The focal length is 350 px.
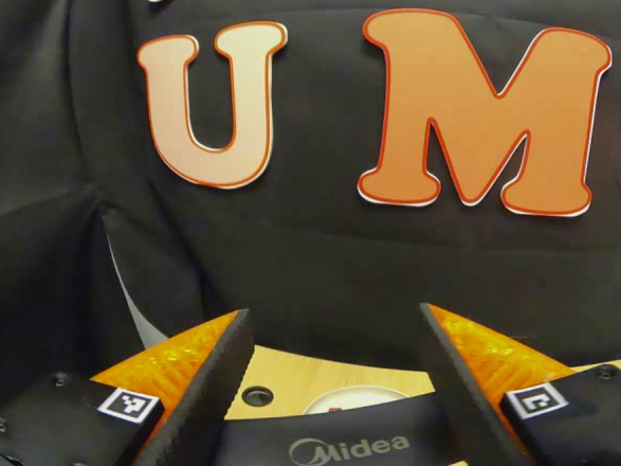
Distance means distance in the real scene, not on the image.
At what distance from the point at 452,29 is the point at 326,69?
189 mm

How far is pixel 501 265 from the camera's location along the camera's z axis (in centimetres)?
47.0

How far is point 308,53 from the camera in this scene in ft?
1.361

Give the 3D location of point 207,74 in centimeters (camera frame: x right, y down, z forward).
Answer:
(-17.8, -29.2, 48.8)

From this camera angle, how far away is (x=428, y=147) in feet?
1.378

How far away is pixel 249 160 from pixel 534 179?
1.444 ft

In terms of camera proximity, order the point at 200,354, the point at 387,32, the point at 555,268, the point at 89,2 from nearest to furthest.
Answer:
1. the point at 200,354
2. the point at 387,32
3. the point at 555,268
4. the point at 89,2

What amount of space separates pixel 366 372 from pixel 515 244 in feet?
1.268

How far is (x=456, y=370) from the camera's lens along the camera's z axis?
10.0 centimetres

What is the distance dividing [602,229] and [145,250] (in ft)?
3.274

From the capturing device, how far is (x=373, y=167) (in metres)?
0.461

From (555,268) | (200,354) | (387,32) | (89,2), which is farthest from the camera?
(89,2)

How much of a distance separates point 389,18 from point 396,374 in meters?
0.684

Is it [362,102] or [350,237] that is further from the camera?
[350,237]

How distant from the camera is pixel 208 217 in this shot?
2.093ft

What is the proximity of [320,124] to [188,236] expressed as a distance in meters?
0.426

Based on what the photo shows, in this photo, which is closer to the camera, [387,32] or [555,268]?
[387,32]

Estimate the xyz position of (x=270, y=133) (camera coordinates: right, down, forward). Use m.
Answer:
(-0.063, -0.170, 0.492)

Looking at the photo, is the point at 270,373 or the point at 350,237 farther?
the point at 270,373

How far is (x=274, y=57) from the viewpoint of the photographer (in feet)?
1.421

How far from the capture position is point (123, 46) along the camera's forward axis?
22.13 inches

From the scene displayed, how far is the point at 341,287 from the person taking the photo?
1.921 ft

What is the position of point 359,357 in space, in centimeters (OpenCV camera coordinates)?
(9.6, 29.7, 65.8)
